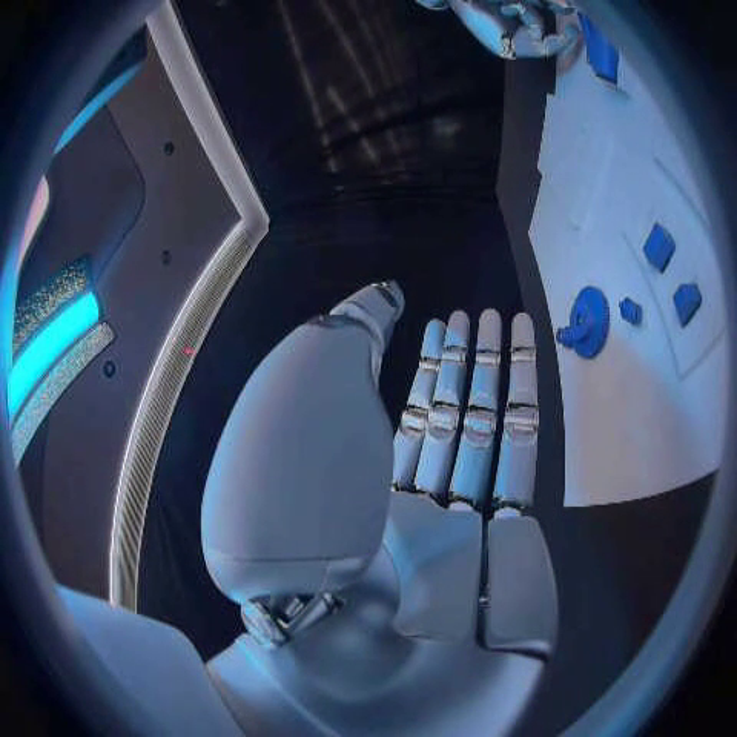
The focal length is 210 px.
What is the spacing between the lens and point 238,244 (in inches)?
54.84

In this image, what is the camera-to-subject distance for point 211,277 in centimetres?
122.3

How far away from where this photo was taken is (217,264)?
4.133 ft
